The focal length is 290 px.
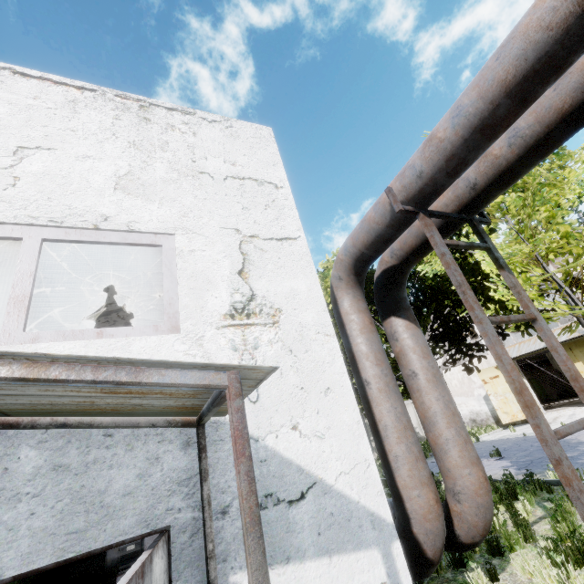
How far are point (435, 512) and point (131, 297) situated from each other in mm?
7877

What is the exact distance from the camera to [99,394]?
5.72ft

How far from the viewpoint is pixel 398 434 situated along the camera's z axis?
386cm

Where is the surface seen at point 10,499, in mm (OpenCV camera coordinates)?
(-1945, 1434, 2018)

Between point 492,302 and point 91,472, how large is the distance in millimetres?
8197

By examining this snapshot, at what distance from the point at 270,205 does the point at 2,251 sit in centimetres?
530

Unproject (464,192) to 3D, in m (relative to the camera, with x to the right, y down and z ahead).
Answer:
(2.27, -1.32, 3.86)

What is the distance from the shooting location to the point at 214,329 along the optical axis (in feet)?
10.4

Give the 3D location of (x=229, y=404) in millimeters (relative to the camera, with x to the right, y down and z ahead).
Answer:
(-300, 541, 1401)

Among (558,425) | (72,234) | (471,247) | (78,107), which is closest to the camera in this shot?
(72,234)

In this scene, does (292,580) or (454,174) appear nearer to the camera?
(292,580)

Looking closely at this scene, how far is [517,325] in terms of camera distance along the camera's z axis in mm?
7703

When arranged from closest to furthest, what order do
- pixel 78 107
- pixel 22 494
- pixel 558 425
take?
1. pixel 22 494
2. pixel 78 107
3. pixel 558 425

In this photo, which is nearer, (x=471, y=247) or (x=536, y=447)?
(x=471, y=247)

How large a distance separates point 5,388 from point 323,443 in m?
2.56

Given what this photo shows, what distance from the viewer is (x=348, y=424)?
3189 millimetres

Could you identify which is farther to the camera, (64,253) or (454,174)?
(64,253)

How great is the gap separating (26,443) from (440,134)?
181 inches

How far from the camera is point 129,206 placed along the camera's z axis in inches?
140

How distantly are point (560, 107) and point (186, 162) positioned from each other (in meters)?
4.48

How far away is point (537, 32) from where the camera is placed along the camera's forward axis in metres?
2.30

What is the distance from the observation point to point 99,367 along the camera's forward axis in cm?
126

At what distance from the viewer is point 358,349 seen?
4430 mm
